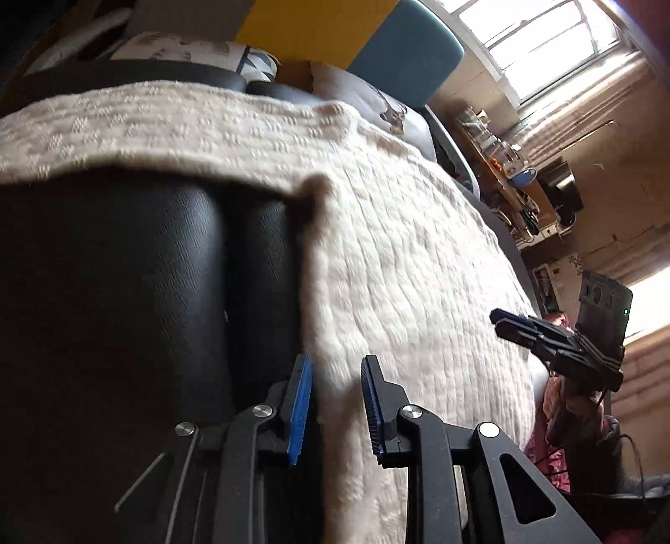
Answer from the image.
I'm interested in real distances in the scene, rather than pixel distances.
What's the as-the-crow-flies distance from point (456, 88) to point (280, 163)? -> 1417 millimeters.
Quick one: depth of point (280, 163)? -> 179 millimeters.
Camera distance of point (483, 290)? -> 314 millimeters.
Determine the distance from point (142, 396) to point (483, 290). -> 379 millimeters.
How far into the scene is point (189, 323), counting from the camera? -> 130 millimeters.
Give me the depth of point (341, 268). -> 169 millimeters.
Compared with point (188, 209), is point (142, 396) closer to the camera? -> Yes.
